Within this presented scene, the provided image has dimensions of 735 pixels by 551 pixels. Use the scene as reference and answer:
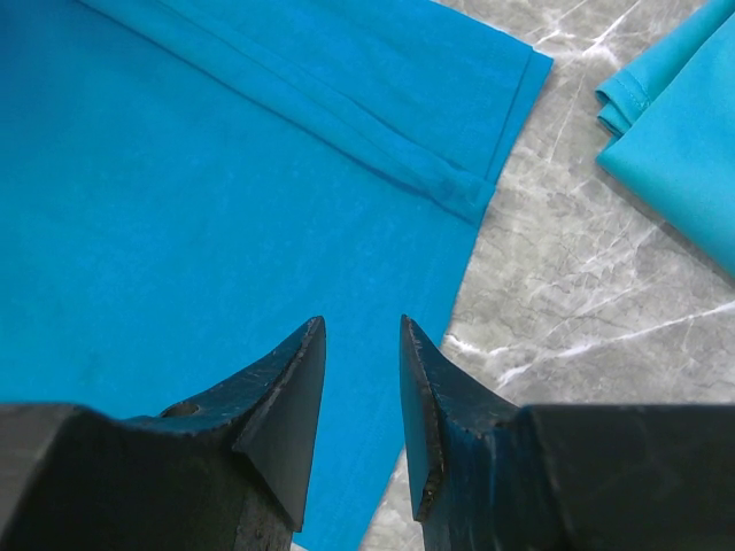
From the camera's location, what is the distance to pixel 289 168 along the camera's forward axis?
0.870 feet

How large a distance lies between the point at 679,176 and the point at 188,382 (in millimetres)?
297

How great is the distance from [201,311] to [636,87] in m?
0.277

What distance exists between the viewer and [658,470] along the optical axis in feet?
0.102

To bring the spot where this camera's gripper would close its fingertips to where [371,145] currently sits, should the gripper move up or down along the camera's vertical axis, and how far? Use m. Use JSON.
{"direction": "up", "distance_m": 0.090}

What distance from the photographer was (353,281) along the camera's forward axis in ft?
0.870

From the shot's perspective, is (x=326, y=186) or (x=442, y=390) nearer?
(x=442, y=390)

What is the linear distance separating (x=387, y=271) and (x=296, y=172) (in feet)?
0.258

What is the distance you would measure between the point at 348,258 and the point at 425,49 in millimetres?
129

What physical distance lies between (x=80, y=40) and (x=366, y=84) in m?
0.174

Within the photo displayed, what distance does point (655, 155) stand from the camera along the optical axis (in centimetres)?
23.8

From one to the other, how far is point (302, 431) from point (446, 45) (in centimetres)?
23.2

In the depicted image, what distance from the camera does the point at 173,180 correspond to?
0.875 ft

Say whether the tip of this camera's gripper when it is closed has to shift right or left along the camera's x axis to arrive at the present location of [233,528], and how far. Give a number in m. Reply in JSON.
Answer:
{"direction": "left", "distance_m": 0.017}

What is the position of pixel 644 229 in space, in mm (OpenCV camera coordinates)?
(158, -26, 264)

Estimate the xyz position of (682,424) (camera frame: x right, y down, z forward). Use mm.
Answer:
(23, 11, 33)

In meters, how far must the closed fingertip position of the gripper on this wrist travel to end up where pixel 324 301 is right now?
0.119

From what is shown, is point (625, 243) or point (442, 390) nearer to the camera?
point (442, 390)

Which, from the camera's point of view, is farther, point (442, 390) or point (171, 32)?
point (171, 32)

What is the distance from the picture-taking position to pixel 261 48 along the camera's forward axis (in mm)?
261

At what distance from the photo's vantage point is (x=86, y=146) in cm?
26.8

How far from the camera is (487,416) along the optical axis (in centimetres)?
7.2

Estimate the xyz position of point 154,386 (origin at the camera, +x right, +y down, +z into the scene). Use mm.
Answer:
(-133, 68, 268)

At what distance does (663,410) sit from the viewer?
3.4 centimetres

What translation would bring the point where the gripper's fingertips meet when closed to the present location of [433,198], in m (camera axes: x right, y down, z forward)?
(0.037, -0.061, 0.106)
